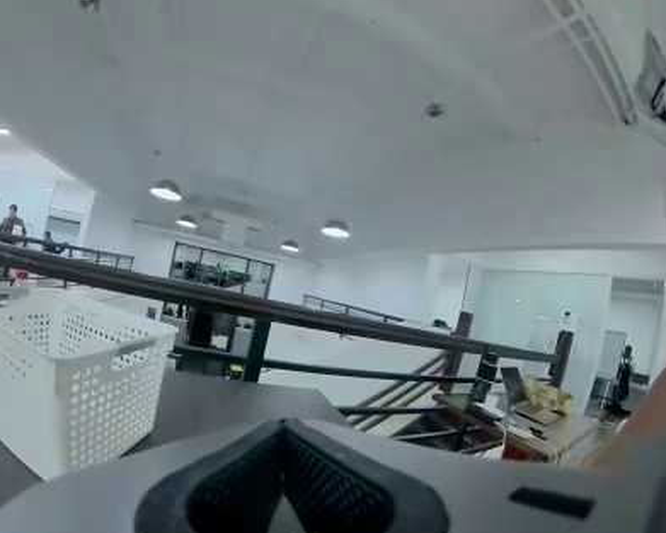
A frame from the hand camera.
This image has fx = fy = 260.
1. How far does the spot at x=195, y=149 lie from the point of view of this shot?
3.70 metres.
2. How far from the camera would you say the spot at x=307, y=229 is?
6.44 metres.
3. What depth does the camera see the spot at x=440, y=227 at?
4.00 metres.
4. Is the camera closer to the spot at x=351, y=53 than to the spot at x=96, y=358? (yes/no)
No.
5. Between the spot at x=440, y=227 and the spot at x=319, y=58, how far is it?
2.85 metres.
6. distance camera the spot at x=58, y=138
1.92 metres.
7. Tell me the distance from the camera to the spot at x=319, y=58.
2.29 metres.
